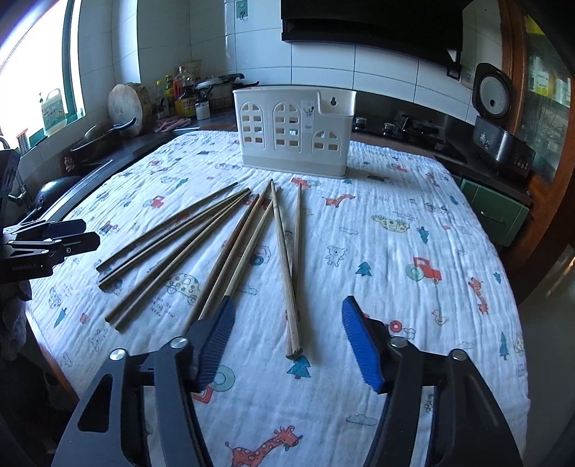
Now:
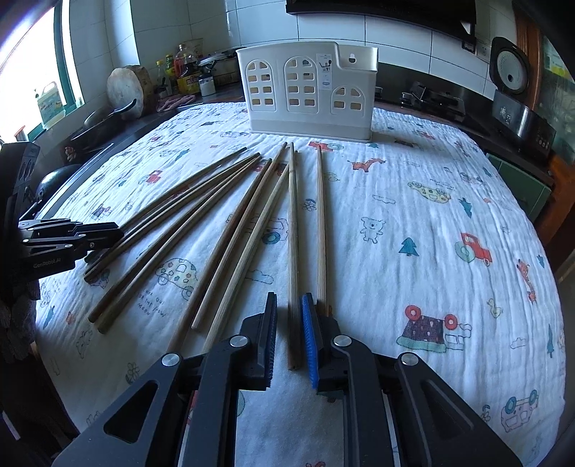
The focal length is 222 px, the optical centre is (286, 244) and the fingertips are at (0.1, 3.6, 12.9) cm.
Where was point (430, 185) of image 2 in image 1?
[392, 217]
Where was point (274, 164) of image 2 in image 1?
[260, 199]
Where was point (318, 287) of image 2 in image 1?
[289, 298]
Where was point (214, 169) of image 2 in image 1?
[211, 200]
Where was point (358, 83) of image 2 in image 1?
[336, 127]
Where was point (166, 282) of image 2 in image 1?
[174, 292]
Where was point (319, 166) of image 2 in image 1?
[298, 201]
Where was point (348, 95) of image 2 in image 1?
[326, 138]
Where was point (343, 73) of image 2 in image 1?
[323, 118]
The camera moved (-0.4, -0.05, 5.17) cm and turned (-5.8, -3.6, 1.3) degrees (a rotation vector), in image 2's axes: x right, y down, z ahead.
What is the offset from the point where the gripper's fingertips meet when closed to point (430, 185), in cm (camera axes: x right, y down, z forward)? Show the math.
Same point in image 1: (392, 217)
Lens distortion: too large to triangulate
Estimated depth ~ 20.0 cm
Right of the camera ~ 15.8 cm
Down from the camera ~ -6.6 cm
From the fingertips = (right, down, depth) - fingertips = (15.8, -6.6, 20.0) - (0.1, 3.6, 12.9) = (15.7, -10.2, 7.1) cm
Is that point where the fingertips would close? no
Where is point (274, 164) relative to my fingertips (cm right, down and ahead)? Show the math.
Same point in image 1: (260, 199)
Lens distortion: too large to triangulate
Estimated depth ~ 22.6 cm
Right of the camera ~ -1.3 cm
Down from the camera ~ -8.6 cm
From the fingertips = (right, down, depth) - fingertips = (-1.3, -8.6, 22.6) - (0.1, 3.6, 12.9) = (-1.4, -12.2, 9.7) cm
Is that point where the fingertips would close? no
